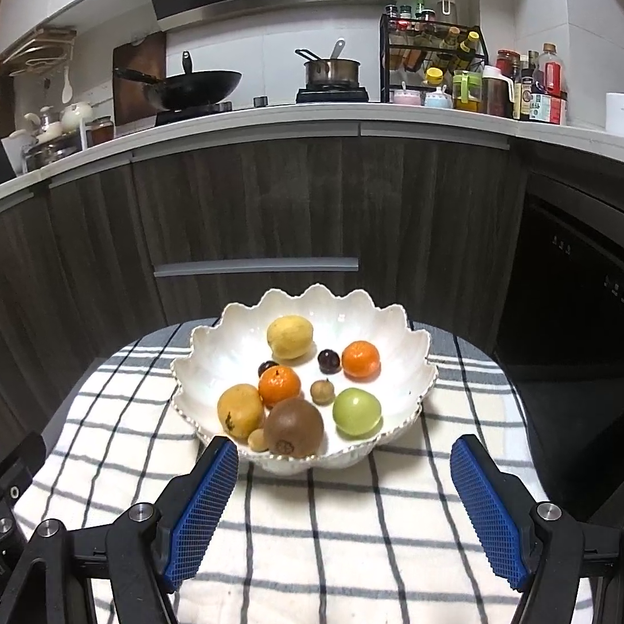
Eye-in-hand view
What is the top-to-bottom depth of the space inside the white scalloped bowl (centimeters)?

6.1

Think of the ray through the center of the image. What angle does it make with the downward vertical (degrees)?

60

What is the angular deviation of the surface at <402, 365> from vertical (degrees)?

34

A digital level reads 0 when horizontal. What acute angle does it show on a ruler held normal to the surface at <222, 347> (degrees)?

36

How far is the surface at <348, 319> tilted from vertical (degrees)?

40

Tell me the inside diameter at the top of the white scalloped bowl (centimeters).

27.2

